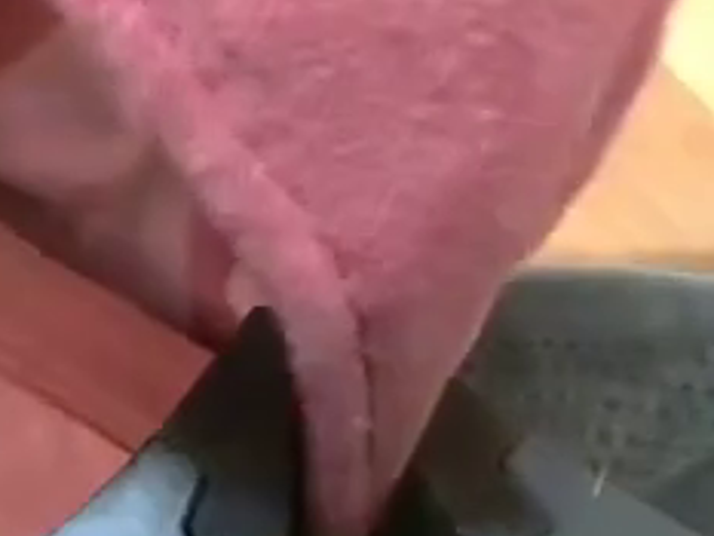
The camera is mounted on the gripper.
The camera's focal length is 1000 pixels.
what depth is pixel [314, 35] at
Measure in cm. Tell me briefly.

Estimated at 8.2 cm.

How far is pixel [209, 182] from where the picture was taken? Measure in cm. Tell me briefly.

That's 8.1 cm.

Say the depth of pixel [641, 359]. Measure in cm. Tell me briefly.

Approximately 18.4 cm.

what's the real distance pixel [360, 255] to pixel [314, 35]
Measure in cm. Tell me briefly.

About 1.9 cm apart.

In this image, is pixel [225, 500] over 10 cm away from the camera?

No.

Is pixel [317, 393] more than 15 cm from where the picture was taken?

No.

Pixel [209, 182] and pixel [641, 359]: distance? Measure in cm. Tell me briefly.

It comes to 12.2 cm.

